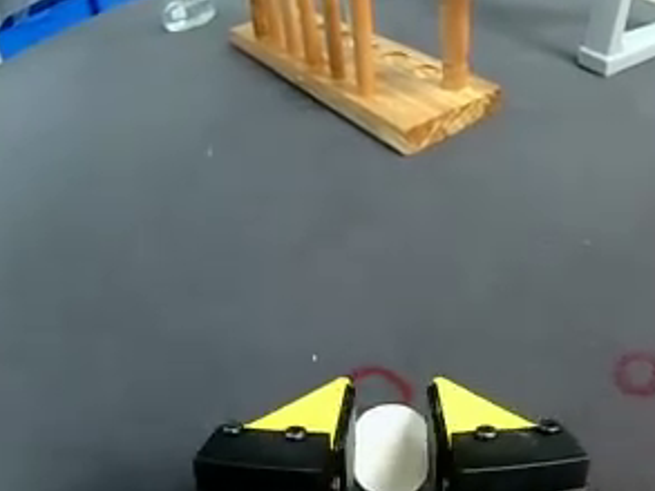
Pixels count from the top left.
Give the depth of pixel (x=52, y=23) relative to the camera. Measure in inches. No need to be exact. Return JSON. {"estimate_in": 56}
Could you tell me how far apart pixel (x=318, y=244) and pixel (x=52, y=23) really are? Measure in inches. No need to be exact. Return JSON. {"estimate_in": 72}
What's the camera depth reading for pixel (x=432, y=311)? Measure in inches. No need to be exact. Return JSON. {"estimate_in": 6}
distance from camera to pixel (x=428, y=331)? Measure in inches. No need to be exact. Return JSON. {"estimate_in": 6}
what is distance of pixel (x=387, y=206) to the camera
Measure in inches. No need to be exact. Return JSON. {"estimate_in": 8}
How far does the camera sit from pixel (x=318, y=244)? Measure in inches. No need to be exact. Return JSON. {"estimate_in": 7}
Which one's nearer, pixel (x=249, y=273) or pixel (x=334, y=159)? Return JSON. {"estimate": "pixel (x=249, y=273)"}
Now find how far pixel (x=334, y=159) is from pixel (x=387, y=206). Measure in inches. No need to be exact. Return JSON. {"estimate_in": 2}
